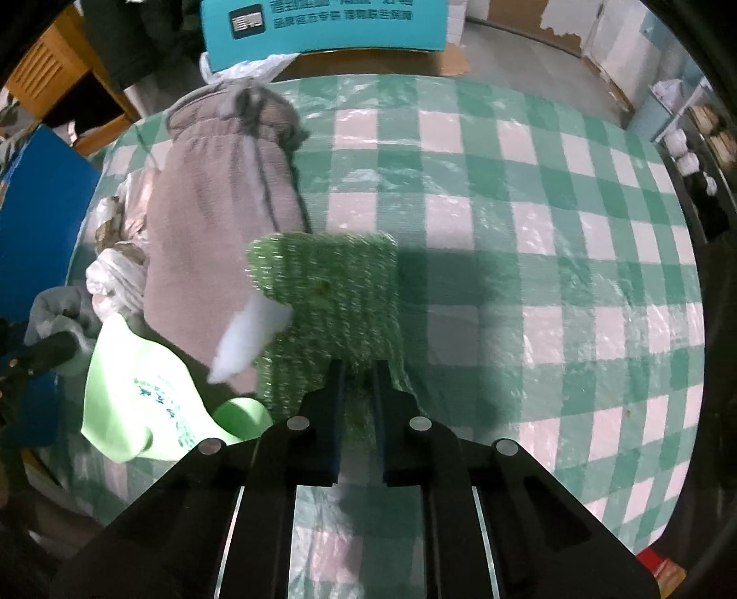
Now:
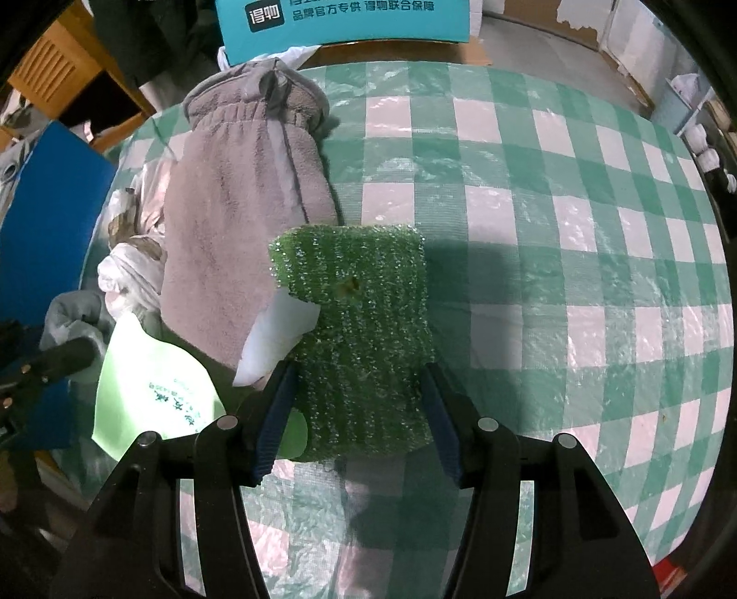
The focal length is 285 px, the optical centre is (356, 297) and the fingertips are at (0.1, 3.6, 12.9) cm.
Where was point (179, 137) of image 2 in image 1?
[161, 145]
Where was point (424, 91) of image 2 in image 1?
[391, 103]
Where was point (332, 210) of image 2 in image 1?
[300, 219]
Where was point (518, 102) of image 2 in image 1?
[483, 114]
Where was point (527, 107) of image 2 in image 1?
[492, 117]
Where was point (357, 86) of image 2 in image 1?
[328, 99]
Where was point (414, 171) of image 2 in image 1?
[378, 181]
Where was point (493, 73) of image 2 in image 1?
[461, 85]
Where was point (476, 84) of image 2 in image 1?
[444, 96]
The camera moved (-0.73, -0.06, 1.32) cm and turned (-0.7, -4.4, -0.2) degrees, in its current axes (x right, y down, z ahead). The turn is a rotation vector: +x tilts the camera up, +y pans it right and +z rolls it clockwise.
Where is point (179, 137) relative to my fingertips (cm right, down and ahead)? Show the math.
Same point in image 1: (161, 145)
Lens distortion: too large to triangulate
Estimated depth ≈ 18.6 cm
Right of the camera ≈ -15.7 cm
Down from the camera ≈ -14.2 cm
From the fingertips = (right, down, depth) − fingertips = (-15.7, -14.2, 18.6) − (0.1, 3.6, 12.9) = (-15.8, -17.8, 5.7) cm
Between the fingers? no
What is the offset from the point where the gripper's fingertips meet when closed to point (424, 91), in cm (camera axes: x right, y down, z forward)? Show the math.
Same point in image 1: (391, 103)
Lens distortion: too large to triangulate
Estimated depth ≈ 15.4 cm
Right of the camera ≈ 4.6 cm
Down from the camera ≈ -14.2 cm
From the fingertips = (right, down, depth) − fingertips = (4.6, -14.2, 15.4) − (0.1, 3.6, 12.9) = (4.5, -17.8, 2.5) cm
Between the fingers? no
